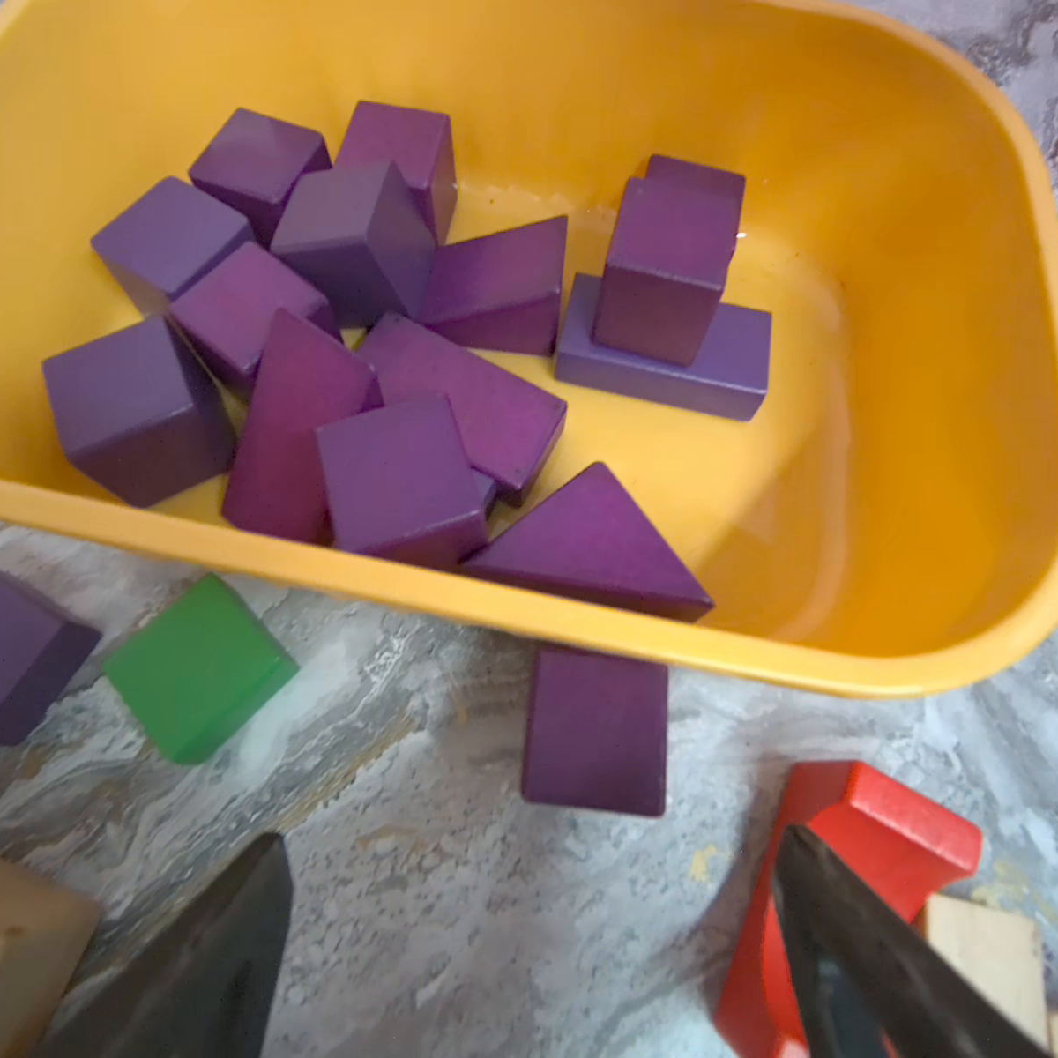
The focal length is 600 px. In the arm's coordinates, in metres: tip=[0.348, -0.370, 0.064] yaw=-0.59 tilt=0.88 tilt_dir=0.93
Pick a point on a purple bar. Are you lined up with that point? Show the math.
Purple bar: at (599, 729)
Spot straight below the gripper: (523, 835)
Gap right in the image ≈ 0.014 m
Gap up in the image ≈ 0.020 m
Image right, in the arm's axes = (cos(yaw), sin(yaw)) = (cos(-0.59), sin(-0.59)) = (0.831, -0.556)
Image up, in the arm's axes = (-sin(yaw), cos(yaw)) = (0.556, 0.831)
Move = gap right × image right + gap up × image up = 0.014 × (0.831, -0.556) + 0.020 × (0.556, 0.831) = (0.023, 0.009) m
New position = tip + move = (0.348, -0.370) + (0.023, 0.009) = (0.371, -0.361) m
Length of the move = √(0.023² + 0.009²) = 0.025 m
Lined up (within 0.02 m)? 0.025 ≥ 0.02, so no
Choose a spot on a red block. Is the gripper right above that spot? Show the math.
Red block: at (877, 842)
Spot straight below the gripper: (523, 835)
Gap right in the image ≈ 0.071 m
Gap up in the image ≈ 0.000 m
Image right, in the arm's axes = (cos(yaw), sin(yaw)) = (cos(-0.59), sin(-0.59)) = (0.831, -0.556)
Image up, in the arm's axes = (-sin(yaw), cos(yaw)) = (0.556, 0.831)
Move = gap right × image right + gap up × image up = 0.071 × (0.831, -0.556) + 0.000 × (0.556, 0.831) = (0.059, -0.039) m
New position = tip + move = (0.348, -0.370) + (0.059, -0.039) = (0.407, -0.409) m
Length of the move = √(0.059² + (-0.039)²) = 0.071 m
Lined up (within 0.02 m)? 0.071 ≥ 0.02, so no
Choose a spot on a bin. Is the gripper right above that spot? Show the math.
Bin: at (931, 366)
Spot straight below the gripper: (523, 835)
Gap right in the image ≈ 0.102 m
Gap up in the image ≈ 0.102 m
Image right, in the arm's axes = (cos(yaw), sin(yaw)) = (cos(-0.59), sin(-0.59)) = (0.831, -0.556)
Image up, in the arm's axes = (-sin(yaw), cos(yaw)) = (0.556, 0.831)
Move = gap right × image right + gap up × image up = 0.102 × (0.831, -0.556) + 0.102 × (0.556, 0.831) = (0.141, 0.028) m
New position = tip + move = (0.348, -0.370) + (0.141, 0.028) = (0.489, -0.342) m
Length of the move = √(0.141² + 0.028²) = 0.144 m
Lined up (within 0.02 m)? 0.144 ≥ 0.02, so no
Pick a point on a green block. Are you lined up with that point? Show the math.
Green block: at (199, 667)
Spot straight below the gripper: (523, 835)
Gap right in the image ≈ -0.076 m
Gap up in the image ≈ 0.034 m
Image right, in the arm's axes = (cos(yaw), sin(yaw)) = (cos(-0.59), sin(-0.59)) = (0.831, -0.556)
Image up, in the arm's axes = (-sin(yaw), cos(yaw)) = (0.556, 0.831)
Move = gap right × image right + gap up × image up = -0.076 × (0.831, -0.556) + 0.034 × (0.556, 0.831) = (-0.044, 0.071) m
New position = tip + move = (0.348, -0.370) + (-0.044, 0.071) = (0.304, -0.299) m
Length of the move = √((-0.044)² + 0.071²) = 0.084 m
Lined up (within 0.02 m)? 0.084 ≥ 0.02, so no
